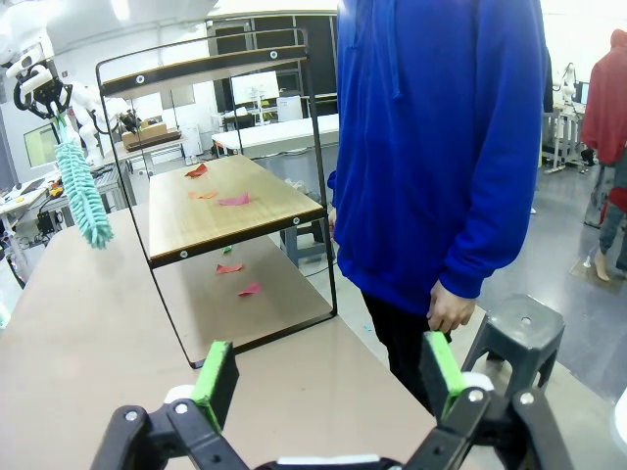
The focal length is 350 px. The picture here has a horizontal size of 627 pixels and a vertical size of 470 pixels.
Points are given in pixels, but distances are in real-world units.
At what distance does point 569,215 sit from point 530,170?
272.4 centimetres

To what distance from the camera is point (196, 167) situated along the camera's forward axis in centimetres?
66.1

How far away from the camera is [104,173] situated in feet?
7.795

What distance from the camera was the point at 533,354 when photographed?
877 millimetres

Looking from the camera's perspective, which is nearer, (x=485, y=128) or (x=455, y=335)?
(x=485, y=128)

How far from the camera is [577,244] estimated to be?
197.4 centimetres

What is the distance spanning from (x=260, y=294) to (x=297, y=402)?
0.225 meters

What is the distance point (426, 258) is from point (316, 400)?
29.5 centimetres

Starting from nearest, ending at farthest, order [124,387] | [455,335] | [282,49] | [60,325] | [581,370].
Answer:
[282,49] → [124,387] → [60,325] → [581,370] → [455,335]

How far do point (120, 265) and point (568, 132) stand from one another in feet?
16.021

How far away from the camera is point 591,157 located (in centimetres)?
356.7

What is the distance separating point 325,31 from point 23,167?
21.085 feet

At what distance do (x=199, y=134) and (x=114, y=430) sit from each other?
6.714 m

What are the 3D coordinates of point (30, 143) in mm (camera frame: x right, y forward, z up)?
(-2543, 2320, 892)

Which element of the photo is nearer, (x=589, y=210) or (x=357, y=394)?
(x=357, y=394)

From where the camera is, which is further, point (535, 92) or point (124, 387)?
point (124, 387)

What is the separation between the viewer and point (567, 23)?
148.36 inches

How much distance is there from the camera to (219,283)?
588mm

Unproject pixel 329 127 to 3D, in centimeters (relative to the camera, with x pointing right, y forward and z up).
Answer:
(9.0, 205.9, 70.0)

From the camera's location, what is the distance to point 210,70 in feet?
0.972

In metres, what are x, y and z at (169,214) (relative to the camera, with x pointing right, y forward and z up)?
(-0.193, 0.442, 0.037)

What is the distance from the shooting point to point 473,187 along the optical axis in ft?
1.440

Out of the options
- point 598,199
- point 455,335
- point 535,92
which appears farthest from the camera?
point 598,199
